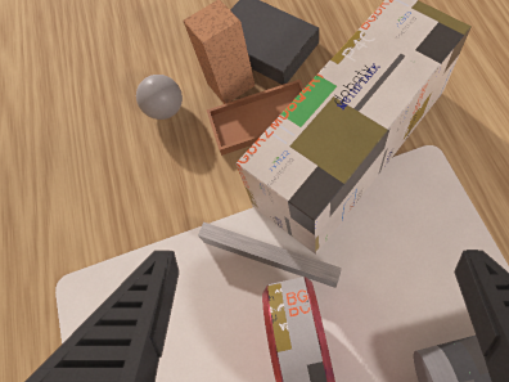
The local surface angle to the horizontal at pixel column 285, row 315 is 20°.
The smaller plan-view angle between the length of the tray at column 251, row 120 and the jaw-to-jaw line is 19°.
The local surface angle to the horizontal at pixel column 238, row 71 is 90°.
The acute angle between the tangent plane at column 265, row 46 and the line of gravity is 90°.
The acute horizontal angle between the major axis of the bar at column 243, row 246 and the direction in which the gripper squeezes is 20°.
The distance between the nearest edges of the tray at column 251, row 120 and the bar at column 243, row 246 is 7.4 cm.
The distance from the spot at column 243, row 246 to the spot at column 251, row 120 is 13.2 cm.
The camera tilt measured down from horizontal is 66°.
